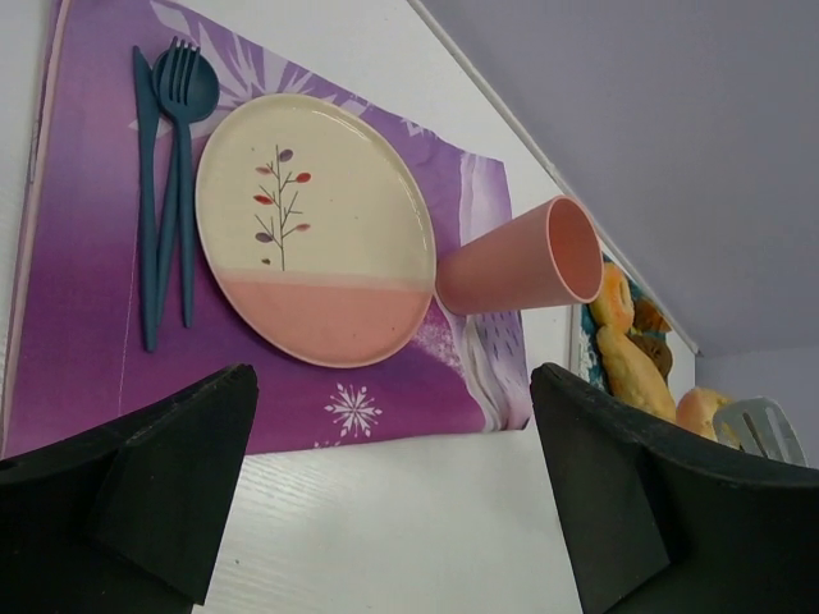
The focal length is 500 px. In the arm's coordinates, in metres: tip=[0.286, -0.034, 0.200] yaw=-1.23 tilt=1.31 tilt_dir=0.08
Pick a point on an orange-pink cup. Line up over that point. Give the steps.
Orange-pink cup: pixel (541, 259)
Where the gripper would land: (172, 419)
Gap right in the image ≈ 0.202 m
Gap up in the image ≈ 0.118 m
Image right, in the arm's axes = (cos(yaw), sin(yaw)) = (cos(-1.23), sin(-1.23)) = (0.334, -0.942)
Image up, in the arm's axes = (-sin(yaw), cos(yaw)) = (0.942, 0.334)
Move = gap right · image right + gap up · image up = 0.202 · (0.334, -0.942) + 0.118 · (0.942, 0.334) = (0.179, -0.151) m
New position = tip + move = (0.286, -0.034) + (0.179, -0.151) = (0.465, -0.185) m
Distance to move = √(0.179² + (-0.151)²) = 0.234 m
Lined up to begin with (within 0.02 m)? 0.234 ≥ 0.02, so no
